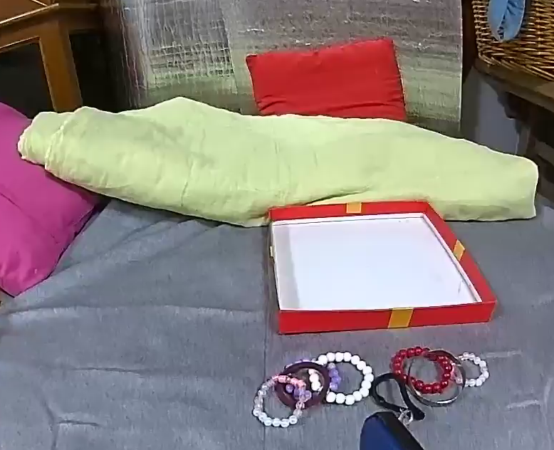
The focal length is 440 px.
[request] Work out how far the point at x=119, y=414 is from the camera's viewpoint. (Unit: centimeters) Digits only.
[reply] 36.8
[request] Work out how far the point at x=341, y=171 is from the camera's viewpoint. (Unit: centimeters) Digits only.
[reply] 71.6
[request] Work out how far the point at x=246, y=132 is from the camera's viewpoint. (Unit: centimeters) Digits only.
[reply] 82.9
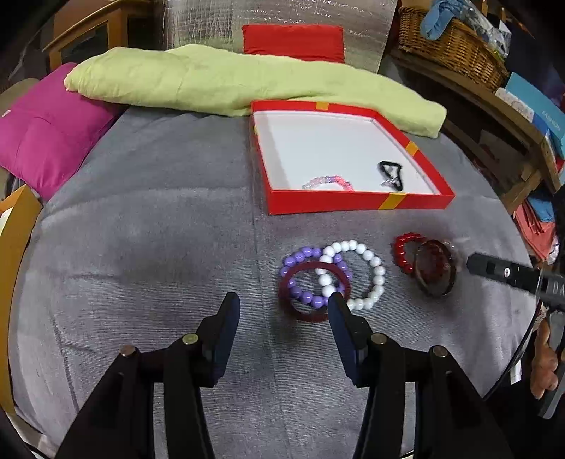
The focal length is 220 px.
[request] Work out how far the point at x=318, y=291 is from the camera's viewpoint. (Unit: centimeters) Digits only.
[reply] 17.0
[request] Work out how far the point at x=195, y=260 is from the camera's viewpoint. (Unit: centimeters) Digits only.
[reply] 17.6
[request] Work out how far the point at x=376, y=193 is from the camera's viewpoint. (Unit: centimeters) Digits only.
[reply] 20.4
